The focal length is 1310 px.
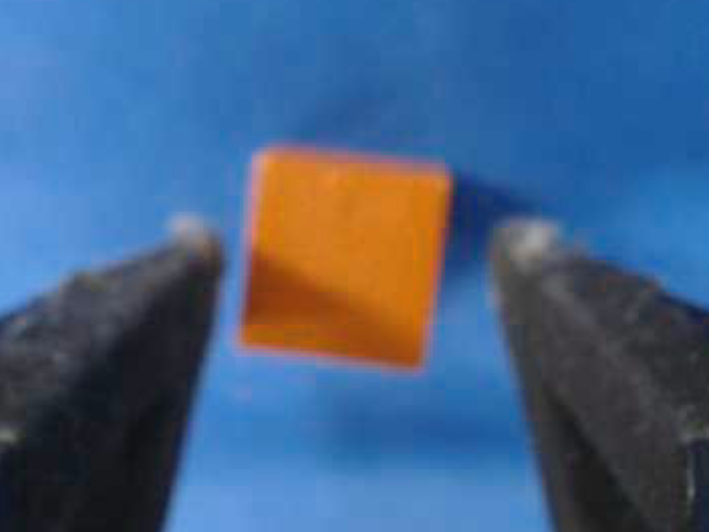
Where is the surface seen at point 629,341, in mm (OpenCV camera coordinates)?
(24, 6, 112)

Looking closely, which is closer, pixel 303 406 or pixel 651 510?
pixel 651 510

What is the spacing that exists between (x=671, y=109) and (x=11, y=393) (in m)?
0.123

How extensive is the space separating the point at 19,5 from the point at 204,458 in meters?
0.073

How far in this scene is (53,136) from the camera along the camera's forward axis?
0.193 meters

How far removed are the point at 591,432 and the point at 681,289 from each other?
7.5 cm

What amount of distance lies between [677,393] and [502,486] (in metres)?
0.102

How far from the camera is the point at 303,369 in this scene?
0.197 m

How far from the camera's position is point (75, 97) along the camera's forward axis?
19.2 centimetres

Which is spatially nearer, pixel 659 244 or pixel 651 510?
pixel 651 510

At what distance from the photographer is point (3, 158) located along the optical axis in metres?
0.193

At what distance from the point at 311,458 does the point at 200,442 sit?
0.055ft

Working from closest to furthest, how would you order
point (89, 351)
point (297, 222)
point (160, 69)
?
point (89, 351) → point (297, 222) → point (160, 69)

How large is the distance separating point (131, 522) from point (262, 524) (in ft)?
0.251

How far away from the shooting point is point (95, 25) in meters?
0.191

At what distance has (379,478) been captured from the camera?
0.654 feet

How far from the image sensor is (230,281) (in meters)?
0.194

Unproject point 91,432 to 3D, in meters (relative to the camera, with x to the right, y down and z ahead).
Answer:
(-0.021, 0.014, 0.108)

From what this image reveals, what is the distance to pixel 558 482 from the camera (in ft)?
0.449

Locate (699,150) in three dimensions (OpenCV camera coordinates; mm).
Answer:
(51, -17, 192)

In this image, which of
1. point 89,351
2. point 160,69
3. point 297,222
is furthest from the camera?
point 160,69

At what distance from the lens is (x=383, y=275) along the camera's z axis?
170mm

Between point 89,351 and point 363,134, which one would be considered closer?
point 89,351
